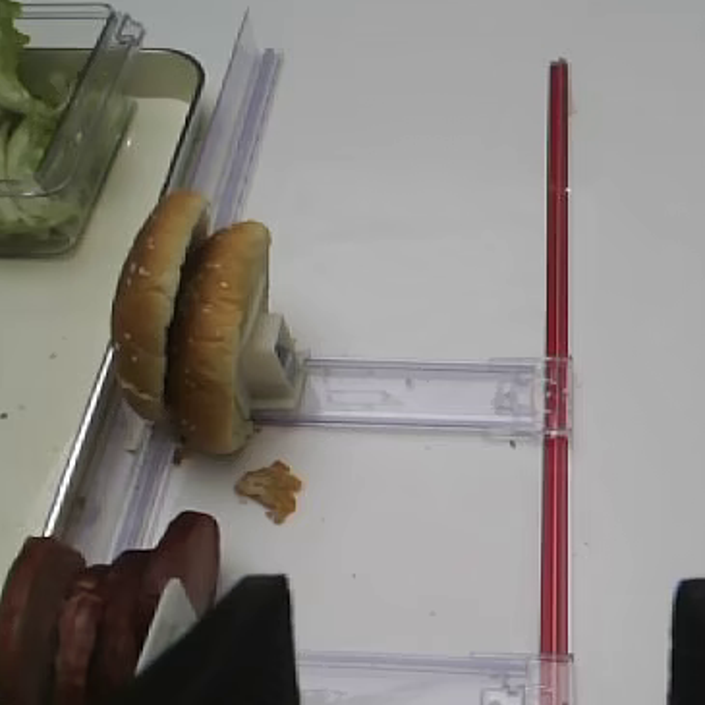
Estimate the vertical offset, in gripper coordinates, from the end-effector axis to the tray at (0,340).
down by 6.1 centimeters

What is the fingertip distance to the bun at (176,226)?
25.3 centimeters

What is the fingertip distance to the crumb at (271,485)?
27.2 centimeters

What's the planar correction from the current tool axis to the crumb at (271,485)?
left by 8.3 centimeters, down by 10.0 centimeters

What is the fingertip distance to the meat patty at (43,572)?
21.5 centimeters

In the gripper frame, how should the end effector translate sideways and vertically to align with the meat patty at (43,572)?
left by 13.2 centimeters, down by 8.3 centimeters

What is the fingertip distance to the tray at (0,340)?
37.3 centimeters

